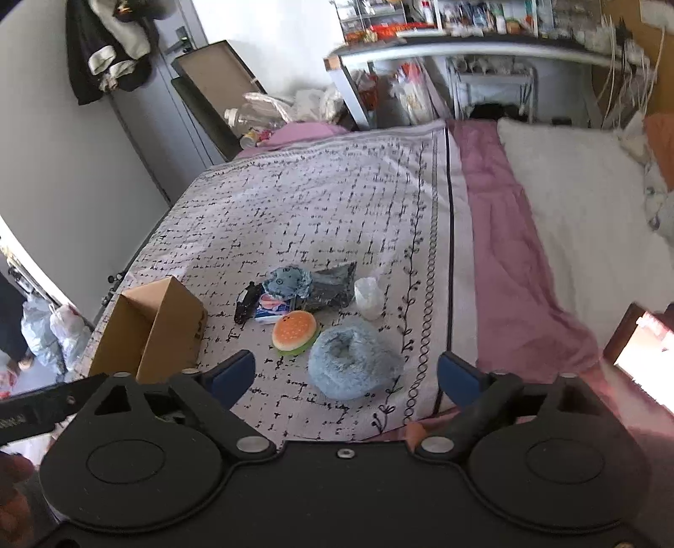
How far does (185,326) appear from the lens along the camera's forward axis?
41.7 cm

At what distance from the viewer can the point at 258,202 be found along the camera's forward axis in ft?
2.21

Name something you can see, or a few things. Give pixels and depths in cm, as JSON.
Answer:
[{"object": "burger plush", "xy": [294, 331], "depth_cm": 37.3}, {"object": "white pillow", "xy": [581, 202], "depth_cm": 43.7}, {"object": "fluffy blue round plush", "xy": [352, 363], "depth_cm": 29.8}, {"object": "pink sheet", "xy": [506, 253], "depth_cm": 38.1}]

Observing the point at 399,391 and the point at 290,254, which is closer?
the point at 399,391

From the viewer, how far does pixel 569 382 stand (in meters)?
0.07

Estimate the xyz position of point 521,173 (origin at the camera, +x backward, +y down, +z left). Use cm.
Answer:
(-51.4, -20.1, -33.7)

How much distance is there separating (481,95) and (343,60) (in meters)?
0.68

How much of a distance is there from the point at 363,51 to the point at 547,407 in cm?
82.8

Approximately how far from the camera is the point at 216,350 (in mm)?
426

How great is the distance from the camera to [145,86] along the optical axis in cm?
116.1

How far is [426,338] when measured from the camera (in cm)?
36.3

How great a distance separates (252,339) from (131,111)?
172.3 centimetres

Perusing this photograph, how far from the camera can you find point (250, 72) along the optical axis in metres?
1.11

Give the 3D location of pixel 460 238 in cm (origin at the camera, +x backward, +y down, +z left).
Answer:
(-45.1, -6.0, -17.2)

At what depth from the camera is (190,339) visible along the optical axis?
1.380 ft

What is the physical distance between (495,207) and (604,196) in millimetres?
261

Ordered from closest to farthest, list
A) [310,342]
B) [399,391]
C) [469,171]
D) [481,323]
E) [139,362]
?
[399,391] → [481,323] → [310,342] → [139,362] → [469,171]

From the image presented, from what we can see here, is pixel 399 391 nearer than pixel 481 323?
Yes
